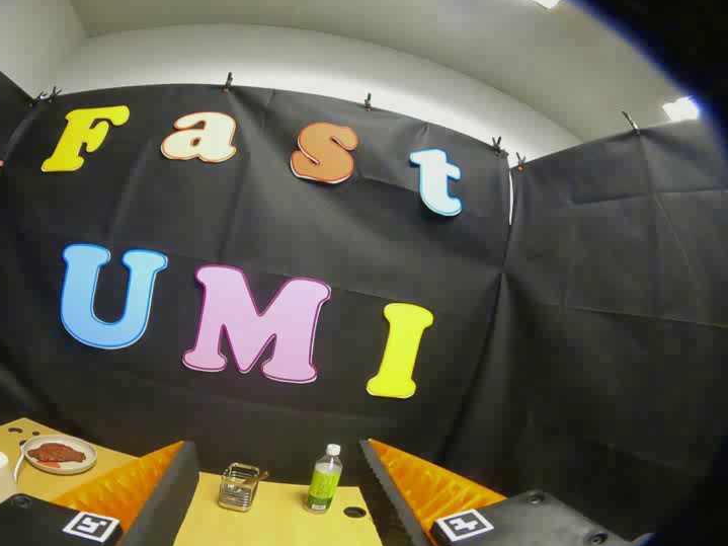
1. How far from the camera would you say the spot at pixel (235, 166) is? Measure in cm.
about 90.0 centimetres
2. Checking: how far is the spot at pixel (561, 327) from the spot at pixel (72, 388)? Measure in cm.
about 145.5 centimetres
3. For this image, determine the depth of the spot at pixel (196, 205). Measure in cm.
about 84.0 centimetres
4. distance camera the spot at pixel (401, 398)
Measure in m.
about 0.912 metres
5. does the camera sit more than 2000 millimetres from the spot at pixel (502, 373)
no
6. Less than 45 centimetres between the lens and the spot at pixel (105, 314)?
no
